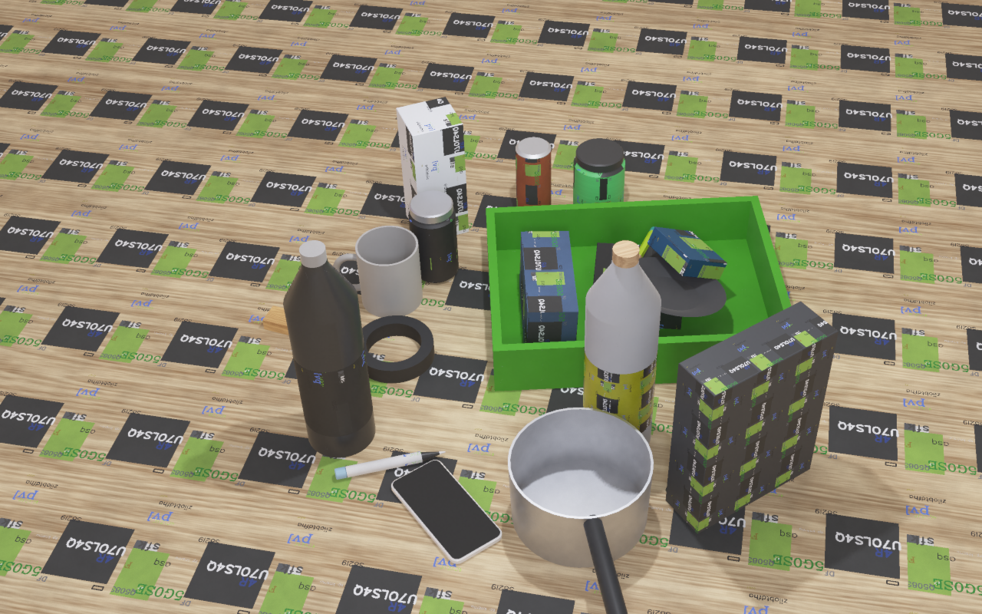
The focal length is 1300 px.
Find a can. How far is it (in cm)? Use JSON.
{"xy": [533, 172], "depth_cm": 191.2}
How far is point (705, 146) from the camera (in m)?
2.124
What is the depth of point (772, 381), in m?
1.436
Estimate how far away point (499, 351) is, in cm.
168.2
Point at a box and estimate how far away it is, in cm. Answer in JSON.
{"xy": [433, 154], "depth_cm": 186.3}
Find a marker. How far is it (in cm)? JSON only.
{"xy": [384, 463], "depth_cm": 162.7}
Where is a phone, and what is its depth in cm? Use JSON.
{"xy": [446, 511], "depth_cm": 157.5}
